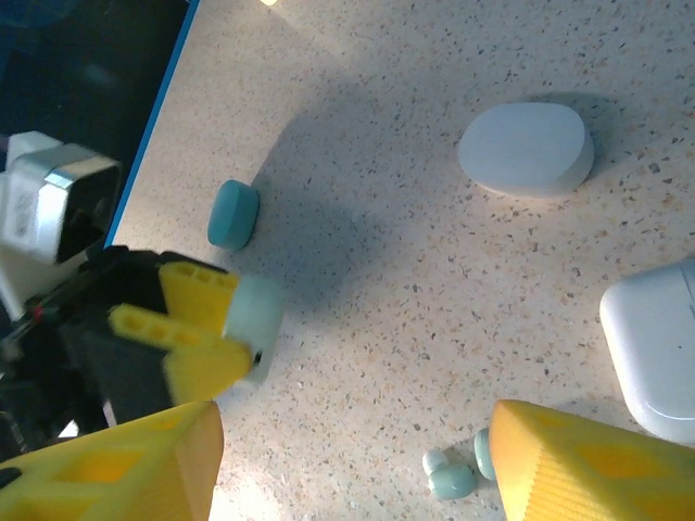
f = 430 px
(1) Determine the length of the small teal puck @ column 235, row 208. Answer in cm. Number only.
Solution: 5.7
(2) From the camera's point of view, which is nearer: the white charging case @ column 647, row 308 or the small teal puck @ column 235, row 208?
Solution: white charging case
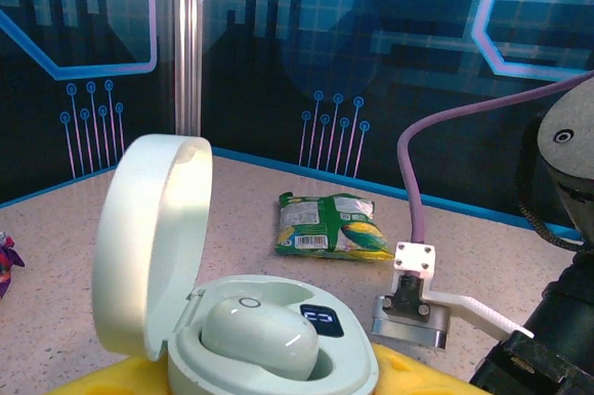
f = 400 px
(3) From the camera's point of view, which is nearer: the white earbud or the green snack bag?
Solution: white earbud
